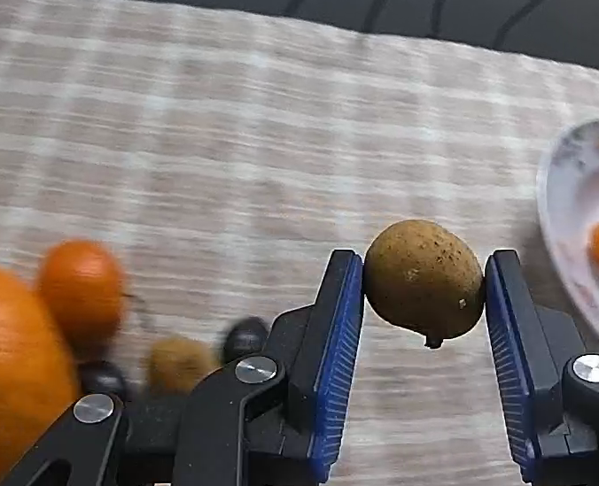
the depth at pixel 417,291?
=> 11.2 cm
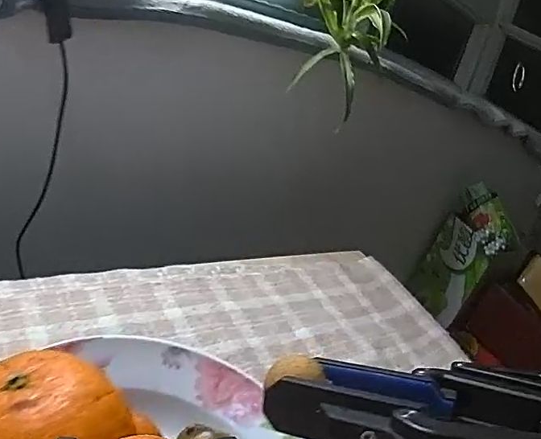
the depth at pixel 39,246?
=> 44.6 cm
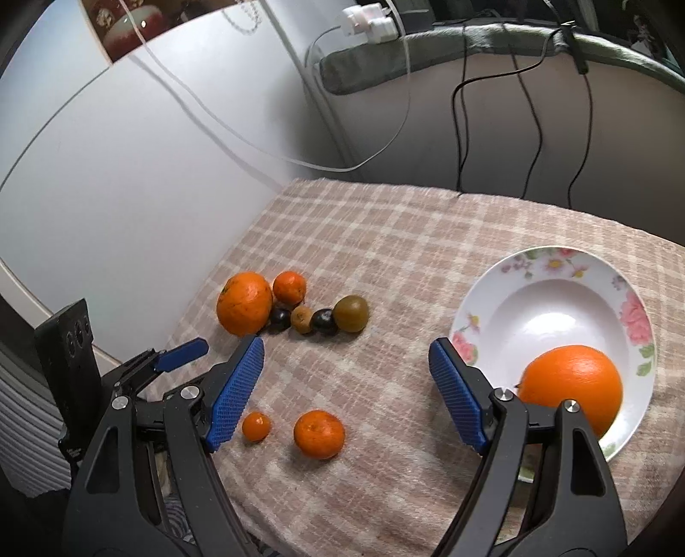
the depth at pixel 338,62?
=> 37.3 cm
